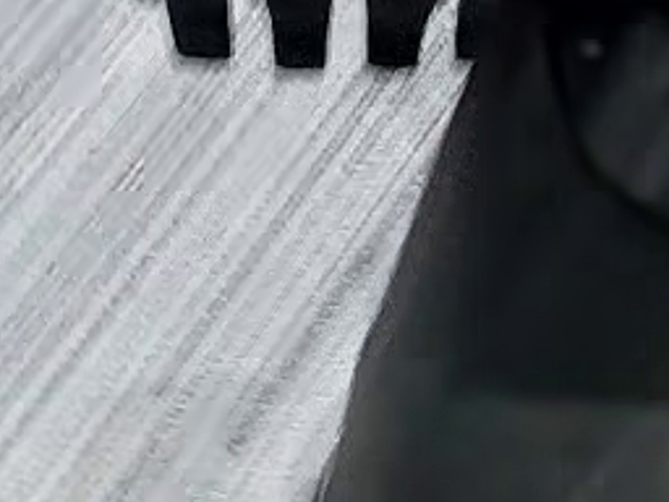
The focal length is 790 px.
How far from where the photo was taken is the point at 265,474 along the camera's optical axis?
1.947ft

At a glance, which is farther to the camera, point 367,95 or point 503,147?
point 367,95

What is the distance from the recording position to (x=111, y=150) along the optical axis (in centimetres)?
63.9

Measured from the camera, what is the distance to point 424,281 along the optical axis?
0.203ft

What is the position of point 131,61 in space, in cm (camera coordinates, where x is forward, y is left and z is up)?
(65.1, 16.9, 15.8)

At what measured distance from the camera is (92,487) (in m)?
0.596

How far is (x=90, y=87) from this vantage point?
64.8cm

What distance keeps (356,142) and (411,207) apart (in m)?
0.069

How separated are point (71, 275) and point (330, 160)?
221 mm

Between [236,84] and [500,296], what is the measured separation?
612mm

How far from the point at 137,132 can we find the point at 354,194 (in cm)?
18.5

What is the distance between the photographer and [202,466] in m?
0.596

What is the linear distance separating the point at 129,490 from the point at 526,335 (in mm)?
587

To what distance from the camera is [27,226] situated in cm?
63.1

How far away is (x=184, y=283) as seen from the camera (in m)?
0.619

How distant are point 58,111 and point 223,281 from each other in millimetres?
199

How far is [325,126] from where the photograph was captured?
63.5 centimetres

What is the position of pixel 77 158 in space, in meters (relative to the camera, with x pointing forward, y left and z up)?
(0.638, 0.208, 0.075)

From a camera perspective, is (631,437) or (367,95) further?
(367,95)

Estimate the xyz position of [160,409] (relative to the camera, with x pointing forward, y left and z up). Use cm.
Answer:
(60.4, 13.0, -11.7)
